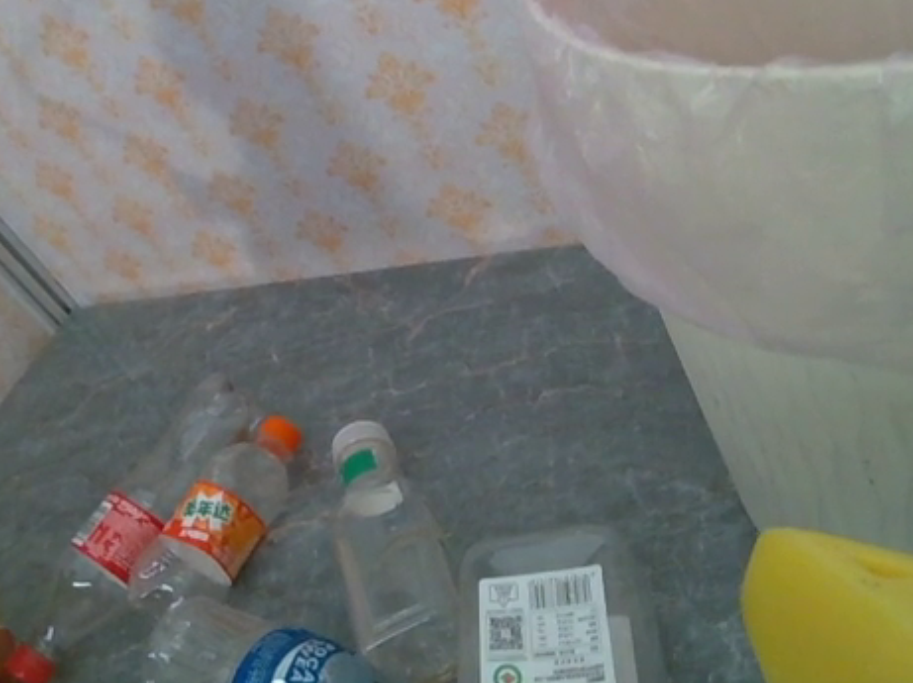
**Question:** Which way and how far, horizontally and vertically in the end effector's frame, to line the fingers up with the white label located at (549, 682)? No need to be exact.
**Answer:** Right by 8cm / down by 23cm.

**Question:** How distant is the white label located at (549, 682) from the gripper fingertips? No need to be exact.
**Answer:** 29cm.

